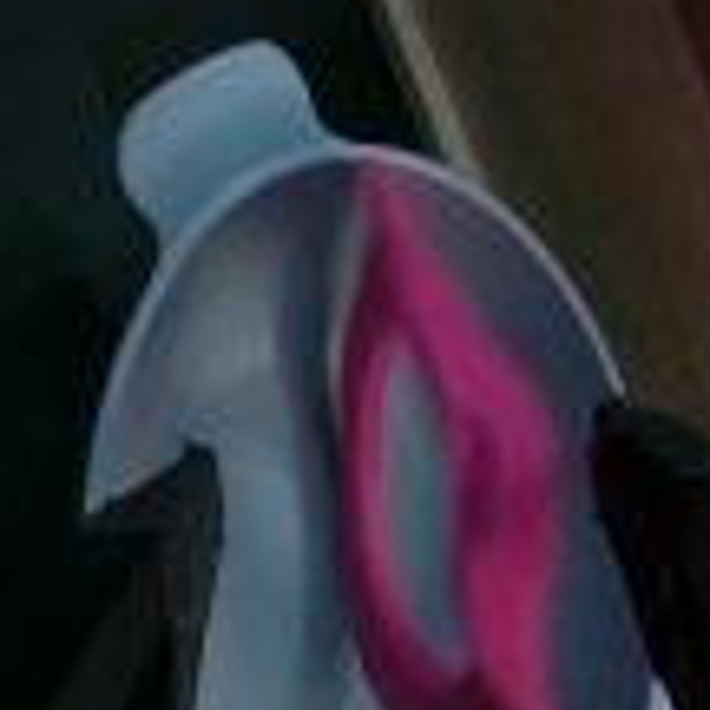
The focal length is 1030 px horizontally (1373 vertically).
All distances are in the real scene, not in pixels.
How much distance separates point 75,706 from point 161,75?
170 millimetres

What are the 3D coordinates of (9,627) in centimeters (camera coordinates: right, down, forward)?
(-3.2, 1.9, 9.6)

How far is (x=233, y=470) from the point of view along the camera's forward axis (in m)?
0.228

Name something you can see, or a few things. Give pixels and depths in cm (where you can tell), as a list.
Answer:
- blue-grey bowl [272,417]: 23.1 cm
- limp pink dough strip [450,548]

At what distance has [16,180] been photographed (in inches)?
8.80

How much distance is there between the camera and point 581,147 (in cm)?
24.6

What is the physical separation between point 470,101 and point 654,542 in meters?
0.157

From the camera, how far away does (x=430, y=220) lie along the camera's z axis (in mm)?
209

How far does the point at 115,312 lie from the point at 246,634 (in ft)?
0.197

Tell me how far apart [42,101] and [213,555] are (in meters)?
0.117

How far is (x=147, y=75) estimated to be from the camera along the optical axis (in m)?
0.241

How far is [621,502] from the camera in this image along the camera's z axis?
137 mm

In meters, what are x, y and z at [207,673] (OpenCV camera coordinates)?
(-0.031, 0.050, 0.219)

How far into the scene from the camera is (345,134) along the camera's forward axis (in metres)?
0.264

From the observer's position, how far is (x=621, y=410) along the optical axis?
13.7 centimetres
